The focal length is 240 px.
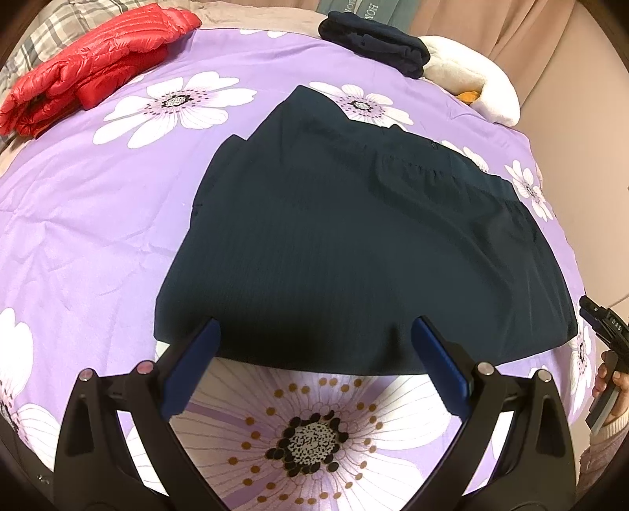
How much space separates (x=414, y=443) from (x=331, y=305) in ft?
0.434

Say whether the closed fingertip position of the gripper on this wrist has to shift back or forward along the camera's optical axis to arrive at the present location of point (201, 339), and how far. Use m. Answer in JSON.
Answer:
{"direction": "back", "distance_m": 0.042}

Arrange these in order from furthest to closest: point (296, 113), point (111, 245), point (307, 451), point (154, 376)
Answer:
point (296, 113) → point (111, 245) → point (307, 451) → point (154, 376)

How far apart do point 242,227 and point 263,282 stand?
0.138 ft

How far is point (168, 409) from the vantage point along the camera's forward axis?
5.3 cm

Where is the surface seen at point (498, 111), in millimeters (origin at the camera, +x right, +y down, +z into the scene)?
(601, -453, 516)

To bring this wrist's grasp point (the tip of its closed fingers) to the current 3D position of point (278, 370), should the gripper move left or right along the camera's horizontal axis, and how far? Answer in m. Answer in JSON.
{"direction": "left", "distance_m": 0.023}

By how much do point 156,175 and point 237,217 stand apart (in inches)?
5.08

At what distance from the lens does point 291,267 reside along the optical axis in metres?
0.146

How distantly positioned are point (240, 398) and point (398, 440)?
0.118 meters

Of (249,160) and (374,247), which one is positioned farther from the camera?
(249,160)

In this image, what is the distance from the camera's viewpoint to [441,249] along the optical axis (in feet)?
0.594

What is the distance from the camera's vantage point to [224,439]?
0.106m

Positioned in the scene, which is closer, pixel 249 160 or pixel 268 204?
pixel 268 204

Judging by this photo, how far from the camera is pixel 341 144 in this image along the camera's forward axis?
9.75 inches

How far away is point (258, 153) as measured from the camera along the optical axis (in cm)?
20.9

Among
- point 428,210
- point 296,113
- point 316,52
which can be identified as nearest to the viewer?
point 428,210

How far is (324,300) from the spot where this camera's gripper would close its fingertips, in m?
0.011

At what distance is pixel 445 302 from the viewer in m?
0.155

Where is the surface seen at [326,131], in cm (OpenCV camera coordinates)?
(1.3, -13.5, 25.3)

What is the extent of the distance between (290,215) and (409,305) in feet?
0.339

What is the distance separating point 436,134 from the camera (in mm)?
440

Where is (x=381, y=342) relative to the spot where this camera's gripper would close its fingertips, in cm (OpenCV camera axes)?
(4.0, 2.0, 0.3)

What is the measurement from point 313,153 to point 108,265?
0.215 m

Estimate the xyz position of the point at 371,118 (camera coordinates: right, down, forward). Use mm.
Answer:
(101, -236, 380)

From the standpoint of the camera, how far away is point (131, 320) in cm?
12.7

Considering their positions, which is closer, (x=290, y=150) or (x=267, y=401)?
(x=267, y=401)
